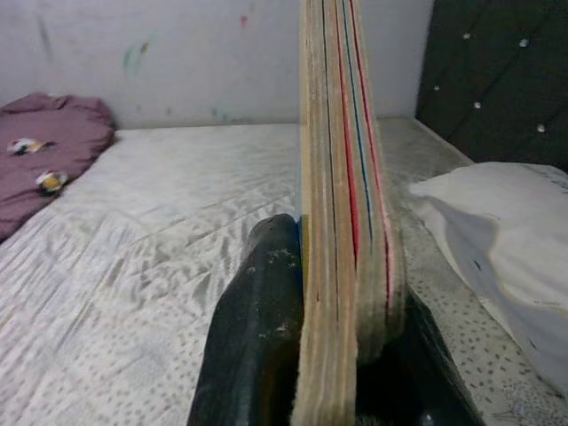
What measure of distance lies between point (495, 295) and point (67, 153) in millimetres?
1221

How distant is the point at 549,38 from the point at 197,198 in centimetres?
89.9

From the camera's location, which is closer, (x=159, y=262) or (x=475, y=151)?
(x=159, y=262)

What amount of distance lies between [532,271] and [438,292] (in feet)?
0.55

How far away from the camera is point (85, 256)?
0.75 metres

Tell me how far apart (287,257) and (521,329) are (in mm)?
566

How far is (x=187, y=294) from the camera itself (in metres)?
0.65

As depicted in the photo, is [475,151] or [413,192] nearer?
[413,192]

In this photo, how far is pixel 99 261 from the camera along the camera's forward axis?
0.74m

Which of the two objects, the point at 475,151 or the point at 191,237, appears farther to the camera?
the point at 475,151

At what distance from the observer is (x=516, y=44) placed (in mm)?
899

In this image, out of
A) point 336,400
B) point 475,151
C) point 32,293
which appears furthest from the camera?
point 475,151

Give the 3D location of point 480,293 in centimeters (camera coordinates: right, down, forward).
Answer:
(33.0, 13.8, 61.2)

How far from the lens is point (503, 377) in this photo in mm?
503

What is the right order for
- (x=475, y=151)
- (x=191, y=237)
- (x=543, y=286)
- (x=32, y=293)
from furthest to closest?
(x=475, y=151)
(x=191, y=237)
(x=32, y=293)
(x=543, y=286)

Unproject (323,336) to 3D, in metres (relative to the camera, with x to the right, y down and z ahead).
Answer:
(0.006, 0.022, 0.063)

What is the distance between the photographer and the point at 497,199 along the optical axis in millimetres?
640

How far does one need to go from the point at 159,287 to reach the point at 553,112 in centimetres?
91.5

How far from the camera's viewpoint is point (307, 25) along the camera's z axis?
0.323 feet

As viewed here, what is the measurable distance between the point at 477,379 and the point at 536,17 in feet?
2.69

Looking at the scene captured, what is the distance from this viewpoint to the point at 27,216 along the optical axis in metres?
0.88

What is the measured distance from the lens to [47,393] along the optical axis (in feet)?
1.63

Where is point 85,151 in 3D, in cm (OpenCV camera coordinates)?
(-65.1, -19.7, 116.6)
